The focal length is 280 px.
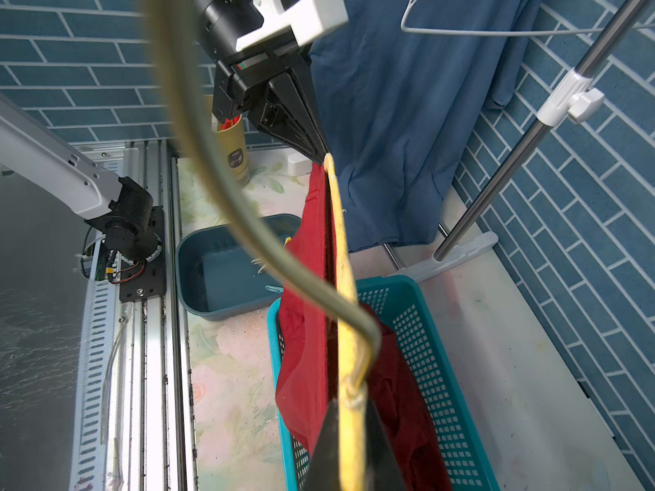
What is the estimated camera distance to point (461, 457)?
38.3 centimetres

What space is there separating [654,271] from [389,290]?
1.370ft

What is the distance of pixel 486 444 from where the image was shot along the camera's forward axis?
46.0 cm

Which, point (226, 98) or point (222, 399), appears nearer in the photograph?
point (226, 98)

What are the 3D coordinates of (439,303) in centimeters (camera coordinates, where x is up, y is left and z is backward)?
(-12.0, -24.8, -58.9)

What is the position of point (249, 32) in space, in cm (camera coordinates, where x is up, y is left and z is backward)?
(15.7, 6.1, -22.9)

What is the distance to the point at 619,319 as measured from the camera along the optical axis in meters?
0.46

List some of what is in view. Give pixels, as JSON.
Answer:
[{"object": "yellow plastic hanger", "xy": [347, 271]}]

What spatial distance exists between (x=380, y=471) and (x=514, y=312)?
68.6 centimetres

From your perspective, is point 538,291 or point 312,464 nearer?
point 312,464

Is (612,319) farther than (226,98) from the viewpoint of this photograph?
Yes

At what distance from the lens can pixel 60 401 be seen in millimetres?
435

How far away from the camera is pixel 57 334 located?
0.48m

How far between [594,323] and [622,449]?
22.4cm

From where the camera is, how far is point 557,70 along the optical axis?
490mm

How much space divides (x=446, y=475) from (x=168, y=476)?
39.6cm

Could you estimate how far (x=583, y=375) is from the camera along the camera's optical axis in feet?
1.72

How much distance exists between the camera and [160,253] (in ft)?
1.85
